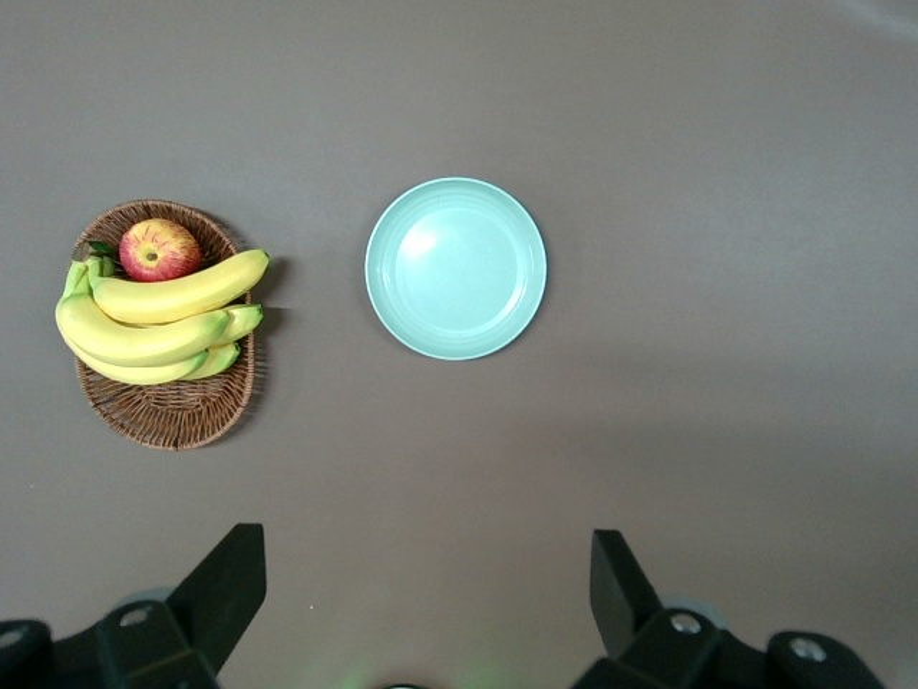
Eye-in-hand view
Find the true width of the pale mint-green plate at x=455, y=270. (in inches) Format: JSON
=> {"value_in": 7.9}
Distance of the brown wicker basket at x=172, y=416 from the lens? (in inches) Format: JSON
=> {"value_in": 25.7}
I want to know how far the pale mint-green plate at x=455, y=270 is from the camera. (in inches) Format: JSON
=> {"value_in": 24.8}
